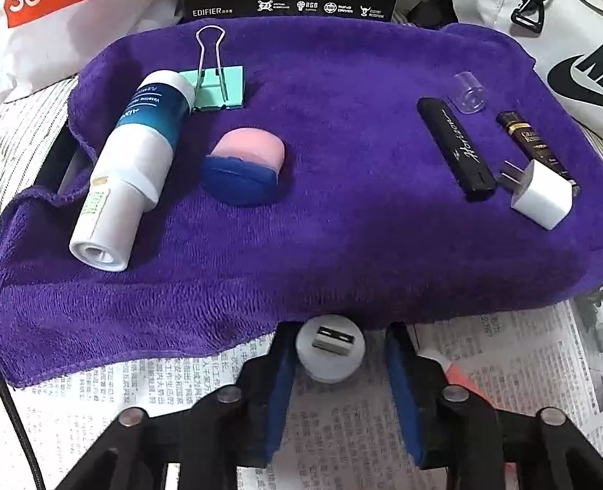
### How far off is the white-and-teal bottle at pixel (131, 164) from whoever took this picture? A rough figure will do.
~12 centimeters

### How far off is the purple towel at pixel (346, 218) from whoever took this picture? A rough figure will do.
~15 centimeters

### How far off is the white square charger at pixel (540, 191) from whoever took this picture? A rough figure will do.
~14 centimeters

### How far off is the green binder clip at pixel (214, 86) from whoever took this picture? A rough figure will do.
~18 centimeters

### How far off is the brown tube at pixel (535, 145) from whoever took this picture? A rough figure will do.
~18 centimeters

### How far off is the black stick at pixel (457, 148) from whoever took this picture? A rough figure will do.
~17 centimeters

